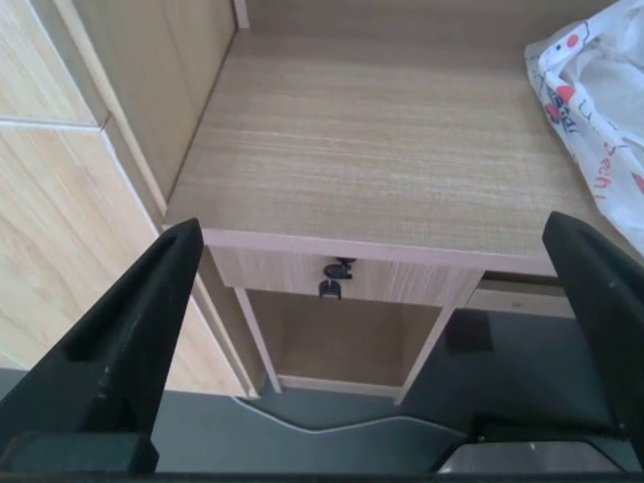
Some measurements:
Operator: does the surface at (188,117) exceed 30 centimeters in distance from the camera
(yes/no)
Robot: yes
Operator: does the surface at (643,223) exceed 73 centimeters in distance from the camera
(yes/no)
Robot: no
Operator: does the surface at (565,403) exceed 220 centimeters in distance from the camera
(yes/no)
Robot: no
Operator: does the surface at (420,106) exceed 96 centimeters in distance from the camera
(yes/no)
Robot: no
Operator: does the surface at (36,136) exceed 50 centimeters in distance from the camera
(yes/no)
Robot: no
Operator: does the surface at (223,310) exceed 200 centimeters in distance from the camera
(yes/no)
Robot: no
